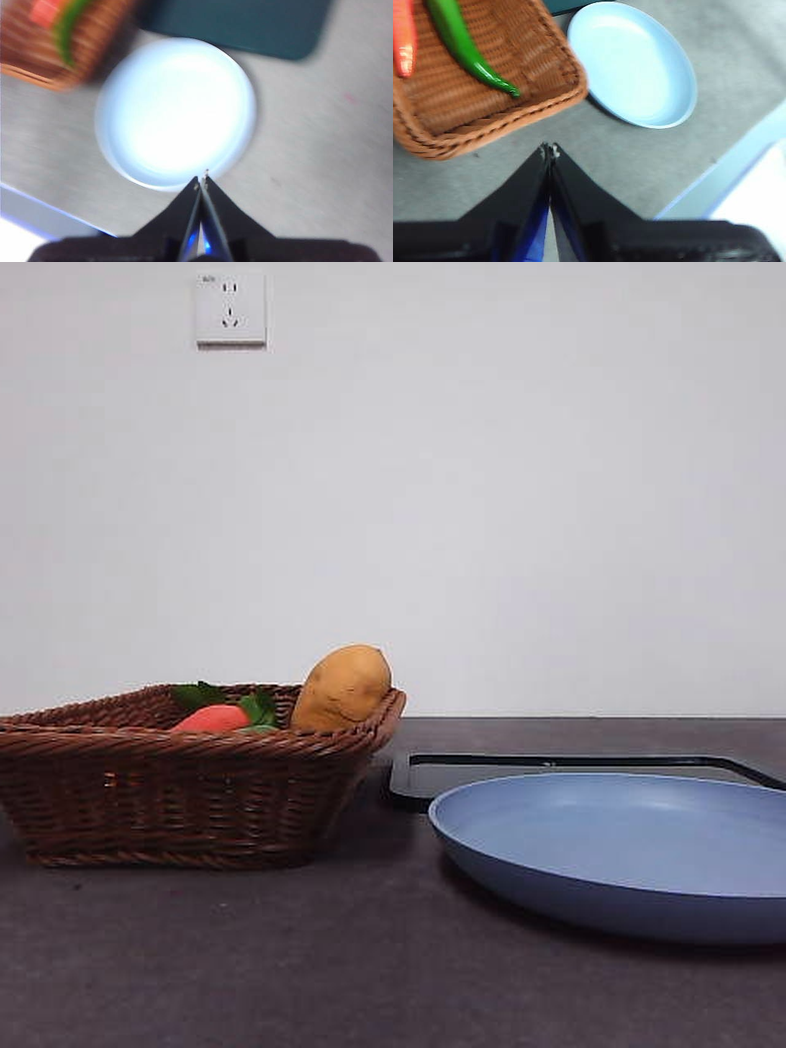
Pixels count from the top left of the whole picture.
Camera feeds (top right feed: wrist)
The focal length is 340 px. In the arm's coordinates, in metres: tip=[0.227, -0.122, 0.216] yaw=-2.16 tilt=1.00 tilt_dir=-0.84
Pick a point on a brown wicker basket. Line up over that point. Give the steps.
Brown wicker basket: at (454, 100)
Going straight down, the gripper lands at: (462, 246)
Gap right in the image ≈ -0.030 m
Gap up in the image ≈ 0.127 m
Image right, in the arm's axes = (cos(yaw), sin(yaw)) = (cos(-2.16), sin(-2.16)) = (-0.556, -0.831)
Image up, in the arm's axes = (-sin(yaw), cos(yaw)) = (0.831, -0.556)
Move = gap right * image right + gap up * image up = -0.030 * (-0.556, -0.831) + 0.127 * (0.831, -0.556) = (0.122, -0.046) m
Goal = tip + move = (0.227, -0.122) + (0.122, -0.046) = (0.349, -0.168) m
Distance to move = sqrt(0.122^2 + (-0.046)^2) = 0.130 m
Lined up already (within 0.02 m)? 0.130 >= 0.02, so no
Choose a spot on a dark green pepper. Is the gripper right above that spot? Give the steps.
Dark green pepper: at (457, 32)
Going straight down, the gripper lands at: (462, 246)
Gap right in the image ≈ -0.040 m
Gap up in the image ≈ 0.189 m
Image right, in the arm's axes = (cos(yaw), sin(yaw)) = (cos(-2.16), sin(-2.16)) = (-0.556, -0.831)
Image up, in the arm's axes = (-sin(yaw), cos(yaw)) = (0.831, -0.556)
Move = gap right * image right + gap up * image up = -0.040 * (-0.556, -0.831) + 0.189 * (0.831, -0.556) = (0.179, -0.072) m
Goal = tip + move = (0.227, -0.122) + (0.179, -0.072) = (0.406, -0.194) m
Distance to move = sqrt(0.179^2 + (-0.072)^2) = 0.193 m
Lined up (within 0.02 m)? 0.193 >= 0.02, so no
